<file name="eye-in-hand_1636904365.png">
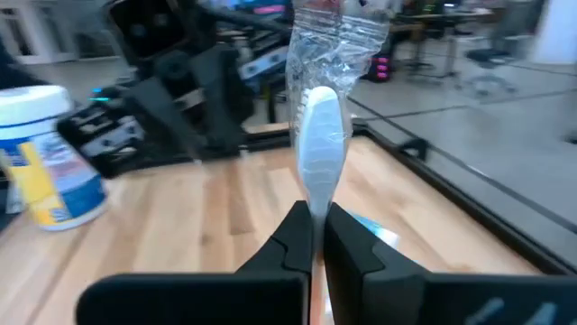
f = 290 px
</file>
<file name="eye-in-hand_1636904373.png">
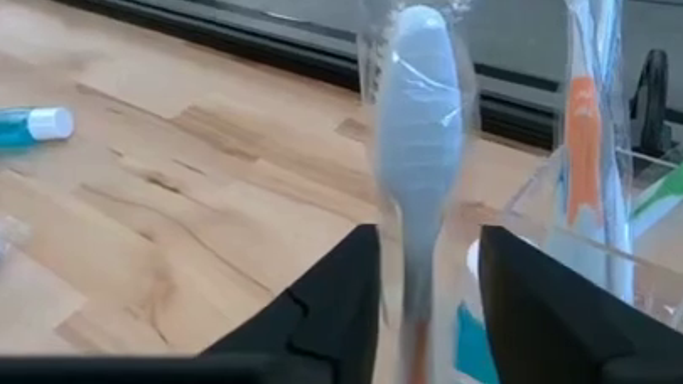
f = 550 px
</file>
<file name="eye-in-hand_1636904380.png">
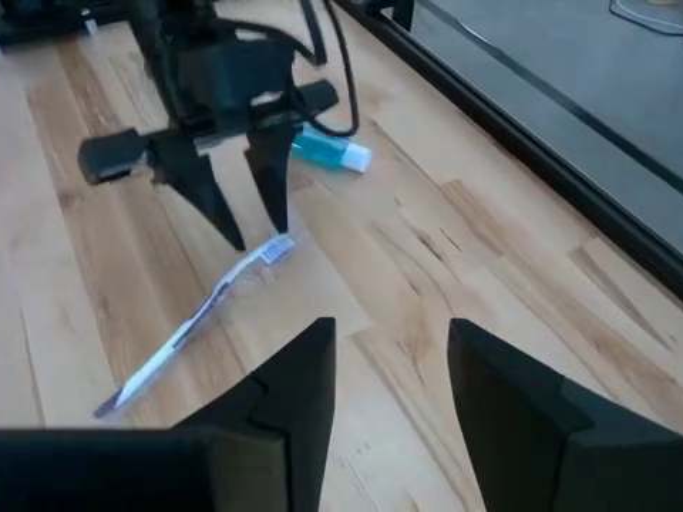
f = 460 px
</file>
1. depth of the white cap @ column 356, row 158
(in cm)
42.8
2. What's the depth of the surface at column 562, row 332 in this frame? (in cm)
34.4
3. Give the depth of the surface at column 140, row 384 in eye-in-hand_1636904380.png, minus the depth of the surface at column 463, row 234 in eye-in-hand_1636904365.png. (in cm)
-10.4
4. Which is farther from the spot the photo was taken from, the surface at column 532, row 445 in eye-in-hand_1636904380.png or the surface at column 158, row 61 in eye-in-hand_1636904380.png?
surface at column 158, row 61 in eye-in-hand_1636904380.png
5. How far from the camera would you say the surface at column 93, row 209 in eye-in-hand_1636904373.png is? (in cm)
34.7
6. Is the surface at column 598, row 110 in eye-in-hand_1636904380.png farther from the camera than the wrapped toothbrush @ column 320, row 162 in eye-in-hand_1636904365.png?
Yes.
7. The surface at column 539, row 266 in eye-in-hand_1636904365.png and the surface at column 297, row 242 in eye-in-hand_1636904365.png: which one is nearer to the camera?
surface at column 297, row 242 in eye-in-hand_1636904365.png
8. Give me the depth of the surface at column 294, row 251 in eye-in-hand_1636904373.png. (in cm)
30.4
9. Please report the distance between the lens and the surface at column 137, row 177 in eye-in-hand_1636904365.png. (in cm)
62.5
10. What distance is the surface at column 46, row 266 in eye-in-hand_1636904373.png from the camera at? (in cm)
31.5
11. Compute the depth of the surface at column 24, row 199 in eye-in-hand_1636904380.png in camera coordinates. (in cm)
40.4
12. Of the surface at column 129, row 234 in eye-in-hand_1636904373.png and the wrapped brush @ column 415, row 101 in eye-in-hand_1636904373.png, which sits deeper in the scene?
surface at column 129, row 234 in eye-in-hand_1636904373.png
